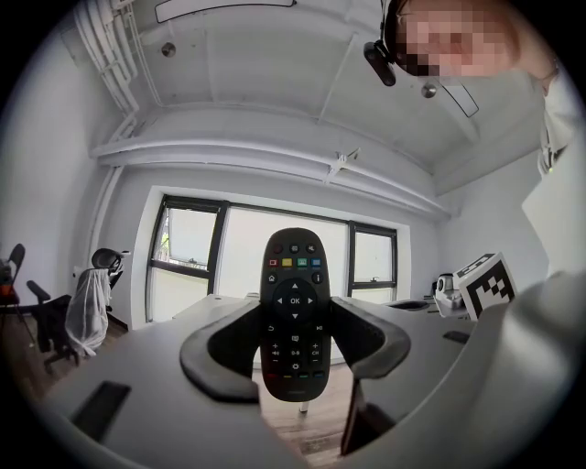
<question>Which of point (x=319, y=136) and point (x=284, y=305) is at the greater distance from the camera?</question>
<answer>Point (x=319, y=136).</answer>
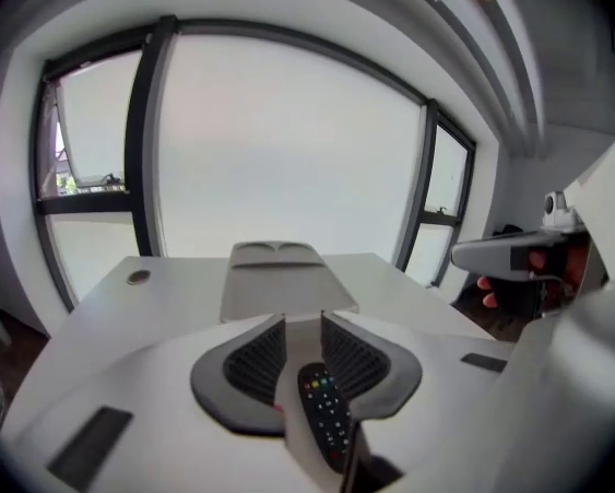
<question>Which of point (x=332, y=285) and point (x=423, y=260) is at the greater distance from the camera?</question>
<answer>Point (x=423, y=260).</answer>
